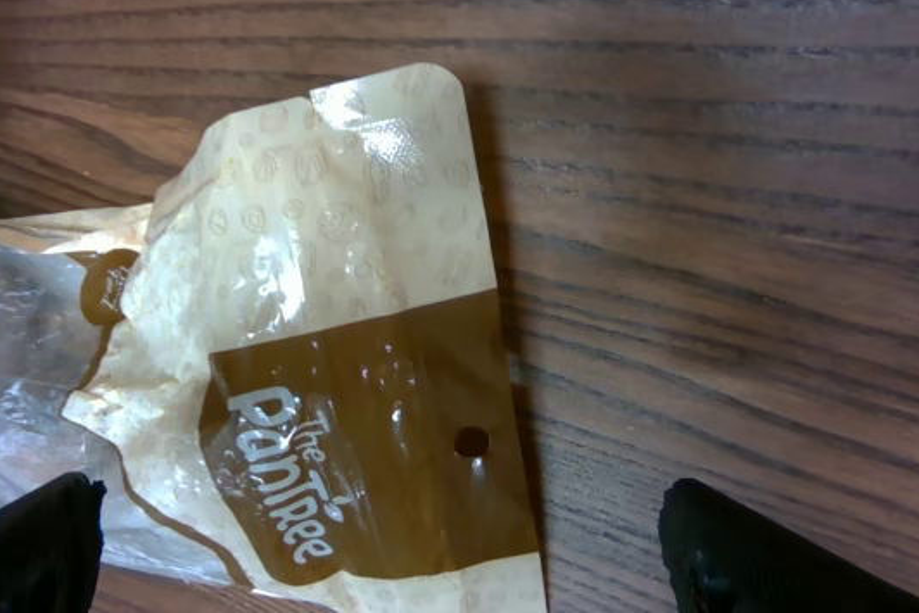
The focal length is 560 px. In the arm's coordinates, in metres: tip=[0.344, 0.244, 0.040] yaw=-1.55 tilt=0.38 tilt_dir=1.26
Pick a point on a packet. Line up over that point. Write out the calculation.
Packet: pixel (292, 391)
Going straight down, the gripper lands at: (436, 431)
Offset right in the picture ≈ -0.029 m
Offset up in the picture ≈ 0.008 m
Picture right, in the arm's axes = (cos(yaw), sin(yaw)) = (cos(-1.55), sin(-1.55)) = (0.021, -1.000)
Picture up, in the arm's axes = (-sin(yaw), cos(yaw)) = (1.000, 0.021)
Move = offset right × picture right + offset up × picture up = -0.029 × (0.021, -1.000) + 0.008 × (1.000, 0.021) = (0.007, 0.029) m
Target = tip + move = (0.344, 0.244) + (0.007, 0.029) = (0.351, 0.273) m
Distance to move = √(0.007² + 0.029²) = 0.030 m
Already lined up (within 0.02 m)? 0.030 ≥ 0.02, so no
